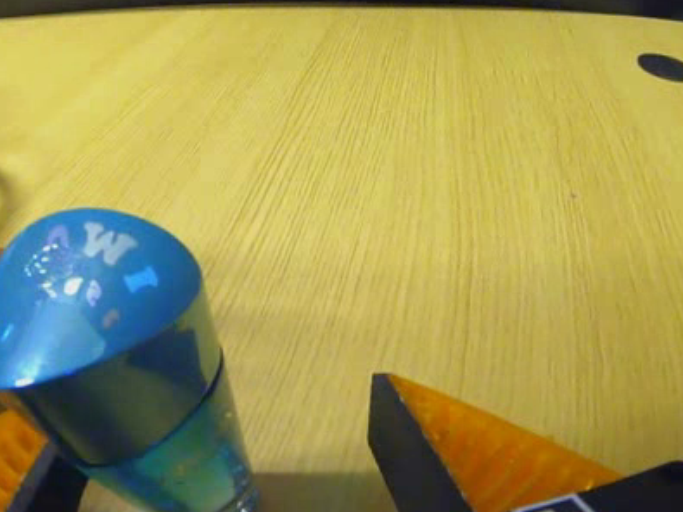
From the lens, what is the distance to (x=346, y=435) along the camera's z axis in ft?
0.734

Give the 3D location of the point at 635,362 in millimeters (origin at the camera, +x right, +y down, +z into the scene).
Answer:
(141, 63, 237)

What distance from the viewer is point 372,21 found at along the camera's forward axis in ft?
1.744

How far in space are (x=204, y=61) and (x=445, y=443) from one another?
0.465m

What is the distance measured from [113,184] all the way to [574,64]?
0.406m

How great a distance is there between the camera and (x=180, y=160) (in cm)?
36.9

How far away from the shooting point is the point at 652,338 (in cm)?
24.5

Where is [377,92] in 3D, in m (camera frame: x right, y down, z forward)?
(0.032, -0.144, 0.423)

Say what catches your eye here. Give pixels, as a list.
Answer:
- blue bottle [116, 364]

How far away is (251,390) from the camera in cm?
24.1

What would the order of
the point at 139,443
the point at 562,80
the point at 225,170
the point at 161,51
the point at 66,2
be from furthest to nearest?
the point at 66,2 → the point at 161,51 → the point at 562,80 → the point at 225,170 → the point at 139,443

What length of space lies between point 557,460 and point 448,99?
35.5cm

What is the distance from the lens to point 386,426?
150 mm

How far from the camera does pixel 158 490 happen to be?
4.54 inches

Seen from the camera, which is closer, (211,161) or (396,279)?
(396,279)

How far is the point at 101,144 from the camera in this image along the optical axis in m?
0.388

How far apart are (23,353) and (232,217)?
0.259m

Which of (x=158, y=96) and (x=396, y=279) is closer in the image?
(x=396, y=279)
